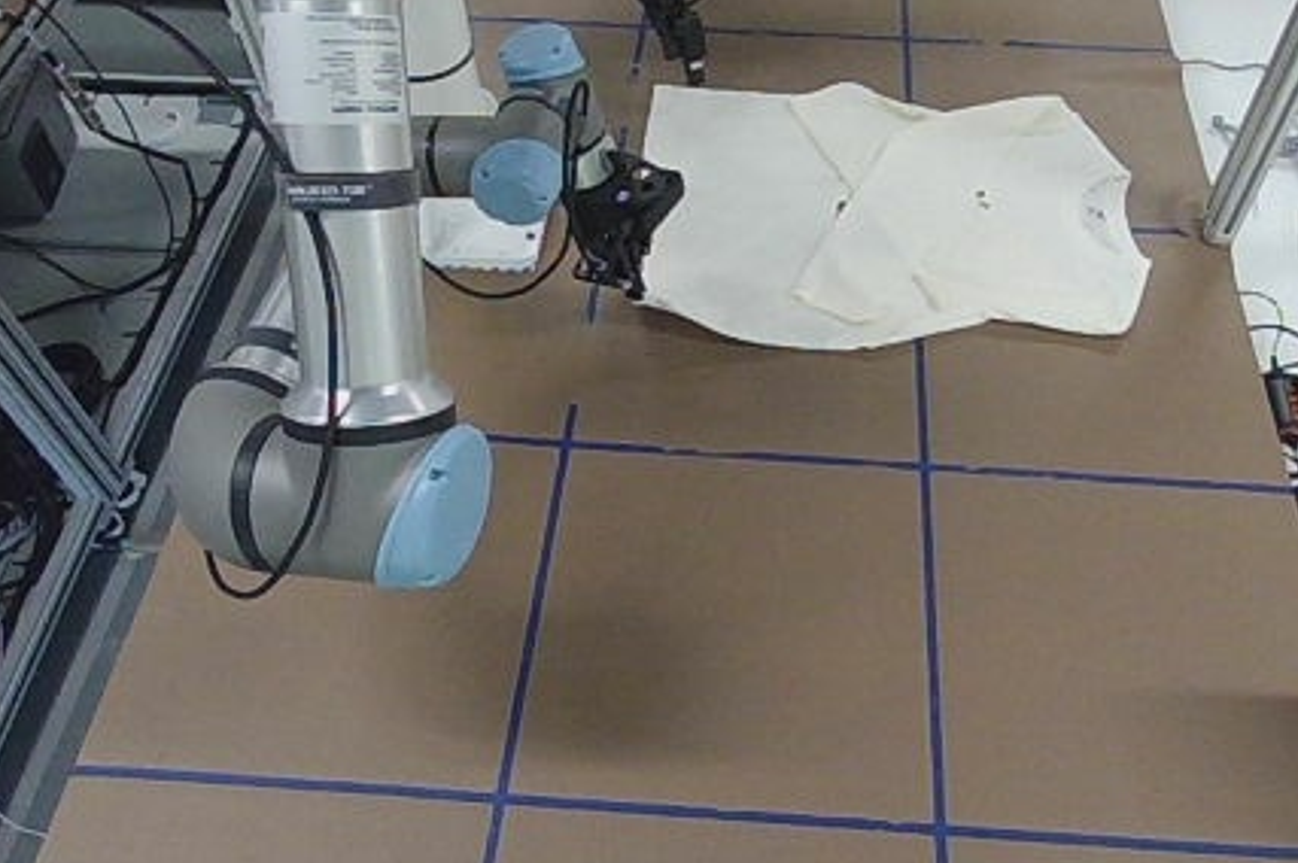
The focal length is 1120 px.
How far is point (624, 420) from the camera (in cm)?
127.3
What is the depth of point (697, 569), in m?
1.159
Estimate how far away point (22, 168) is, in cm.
243.4
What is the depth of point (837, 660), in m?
1.101
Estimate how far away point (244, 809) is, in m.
1.014
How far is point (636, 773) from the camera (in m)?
1.037
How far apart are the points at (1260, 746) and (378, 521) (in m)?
0.829
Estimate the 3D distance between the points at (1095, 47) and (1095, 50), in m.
0.010
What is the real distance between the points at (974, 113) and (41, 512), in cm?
175.4
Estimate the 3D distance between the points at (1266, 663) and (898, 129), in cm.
85.2
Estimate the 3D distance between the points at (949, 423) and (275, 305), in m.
0.728
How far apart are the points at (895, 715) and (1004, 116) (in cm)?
91.4
